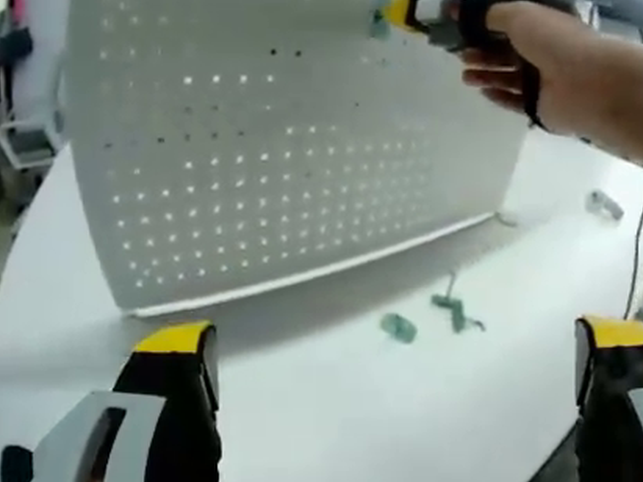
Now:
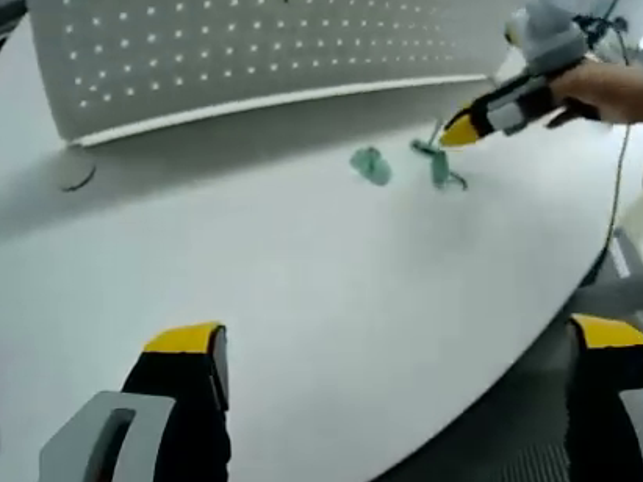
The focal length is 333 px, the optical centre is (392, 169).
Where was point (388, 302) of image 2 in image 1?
[421, 434]
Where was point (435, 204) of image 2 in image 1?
[457, 348]
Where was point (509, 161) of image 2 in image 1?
[523, 295]
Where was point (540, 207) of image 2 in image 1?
[556, 329]
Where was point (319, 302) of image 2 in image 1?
[360, 439]
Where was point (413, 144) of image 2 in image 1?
[433, 300]
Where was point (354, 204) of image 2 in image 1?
[384, 355]
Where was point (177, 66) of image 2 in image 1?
[218, 241]
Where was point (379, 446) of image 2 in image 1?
out of view
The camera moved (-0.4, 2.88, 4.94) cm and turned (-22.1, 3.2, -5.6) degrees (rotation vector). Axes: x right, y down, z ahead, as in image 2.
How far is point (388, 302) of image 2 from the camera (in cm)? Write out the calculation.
Same point in image 1: (421, 434)
Lens distortion: too large to triangulate
Depth ≈ 24.7 cm
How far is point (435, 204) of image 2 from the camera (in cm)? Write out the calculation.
Same point in image 1: (457, 348)
Lens distortion: too large to triangulate
Depth ≈ 34.0 cm
